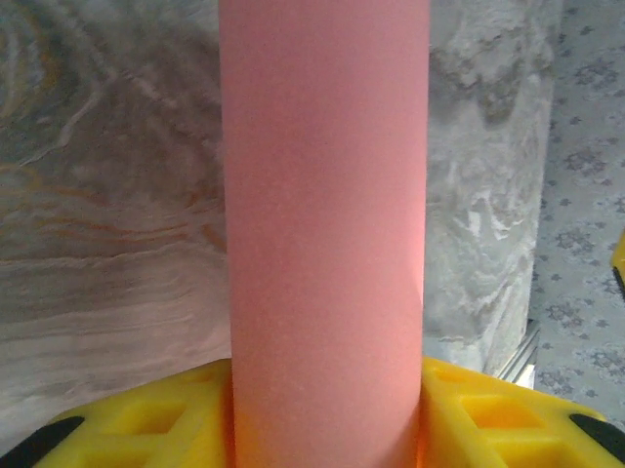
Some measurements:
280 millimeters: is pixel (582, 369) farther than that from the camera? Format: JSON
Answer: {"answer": true}
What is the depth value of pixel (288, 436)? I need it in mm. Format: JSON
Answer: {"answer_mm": 61}
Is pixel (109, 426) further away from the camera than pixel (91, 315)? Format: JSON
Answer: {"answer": false}
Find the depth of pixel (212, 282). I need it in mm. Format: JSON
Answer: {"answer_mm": 142}
